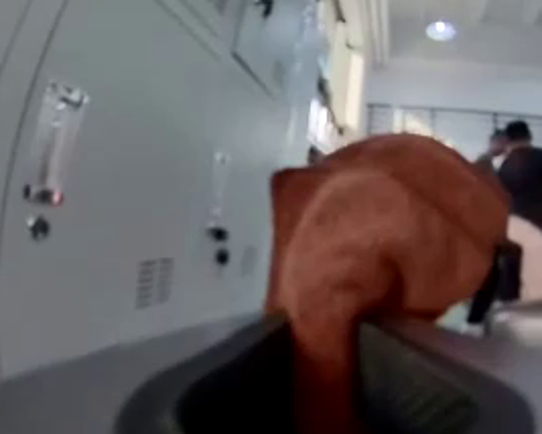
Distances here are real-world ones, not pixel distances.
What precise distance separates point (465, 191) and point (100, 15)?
34.7 cm

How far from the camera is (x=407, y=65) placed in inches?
218.44

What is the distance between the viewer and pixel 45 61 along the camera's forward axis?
220 mm

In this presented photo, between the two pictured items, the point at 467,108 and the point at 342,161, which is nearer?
the point at 342,161

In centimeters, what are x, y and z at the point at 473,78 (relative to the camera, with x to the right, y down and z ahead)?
(419.2, -280.0, 504.4)

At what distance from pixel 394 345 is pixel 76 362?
0.353 meters

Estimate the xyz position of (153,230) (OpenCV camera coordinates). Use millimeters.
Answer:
(-153, 20, 399)

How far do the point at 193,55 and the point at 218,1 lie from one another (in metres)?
0.114

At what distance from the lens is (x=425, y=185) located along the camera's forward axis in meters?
0.104

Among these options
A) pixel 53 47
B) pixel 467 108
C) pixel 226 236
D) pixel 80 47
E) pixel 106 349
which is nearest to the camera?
pixel 53 47

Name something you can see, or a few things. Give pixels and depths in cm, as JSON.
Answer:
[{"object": "rust-red cloth", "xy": [380, 228], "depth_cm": 10.0}]

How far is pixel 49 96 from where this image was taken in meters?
0.234

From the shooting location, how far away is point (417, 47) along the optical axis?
17.253ft

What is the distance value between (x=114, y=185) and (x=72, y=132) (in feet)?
0.257

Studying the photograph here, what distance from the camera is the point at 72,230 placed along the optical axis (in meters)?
0.287

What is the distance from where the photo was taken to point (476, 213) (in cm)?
10.6

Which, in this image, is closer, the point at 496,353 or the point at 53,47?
the point at 496,353

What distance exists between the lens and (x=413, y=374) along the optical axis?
0.070 m
